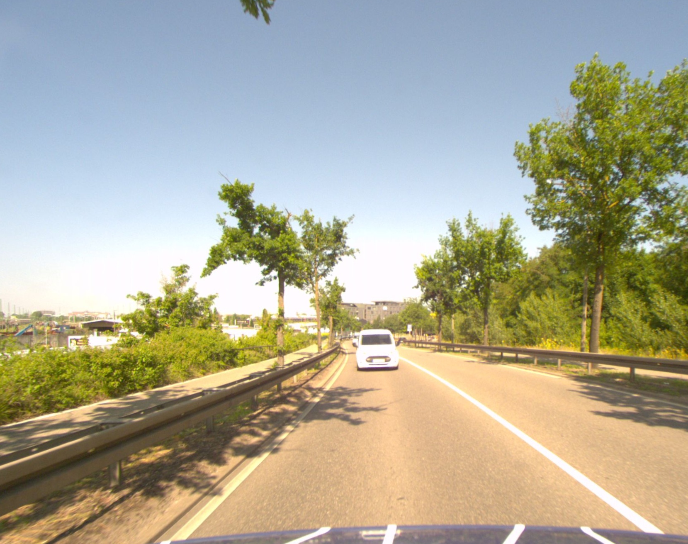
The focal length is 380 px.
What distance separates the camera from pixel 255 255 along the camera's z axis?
39.6 feet

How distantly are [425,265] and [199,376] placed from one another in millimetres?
26946

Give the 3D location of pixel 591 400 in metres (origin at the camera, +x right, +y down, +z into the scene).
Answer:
(5.72, 2.90, 7.70)

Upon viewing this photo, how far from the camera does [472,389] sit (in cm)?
1031

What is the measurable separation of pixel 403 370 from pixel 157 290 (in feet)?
39.7

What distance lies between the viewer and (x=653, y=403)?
6958mm

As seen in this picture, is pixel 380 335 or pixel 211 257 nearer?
pixel 211 257

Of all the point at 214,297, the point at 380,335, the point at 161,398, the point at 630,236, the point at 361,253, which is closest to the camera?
the point at 161,398

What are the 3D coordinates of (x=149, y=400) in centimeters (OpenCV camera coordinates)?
(-467, 317, 953)

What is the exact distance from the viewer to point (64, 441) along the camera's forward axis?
6.01m

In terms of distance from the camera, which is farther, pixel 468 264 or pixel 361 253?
pixel 361 253

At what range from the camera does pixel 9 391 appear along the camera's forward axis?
7183mm

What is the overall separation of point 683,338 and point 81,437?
21398 millimetres

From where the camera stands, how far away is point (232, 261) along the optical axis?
39.4ft

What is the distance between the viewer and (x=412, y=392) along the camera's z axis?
33.3 ft

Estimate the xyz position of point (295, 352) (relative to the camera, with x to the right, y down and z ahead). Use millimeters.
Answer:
(-3923, 6873, 32048)

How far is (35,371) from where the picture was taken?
25.9ft

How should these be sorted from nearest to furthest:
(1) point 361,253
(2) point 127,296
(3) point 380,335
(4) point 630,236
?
(4) point 630,236, (3) point 380,335, (2) point 127,296, (1) point 361,253

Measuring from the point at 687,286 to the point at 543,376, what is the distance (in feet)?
70.3

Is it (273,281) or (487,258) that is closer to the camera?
(273,281)

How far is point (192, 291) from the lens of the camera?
60.5ft

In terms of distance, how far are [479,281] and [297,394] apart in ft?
54.8

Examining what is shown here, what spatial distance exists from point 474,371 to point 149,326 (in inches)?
595
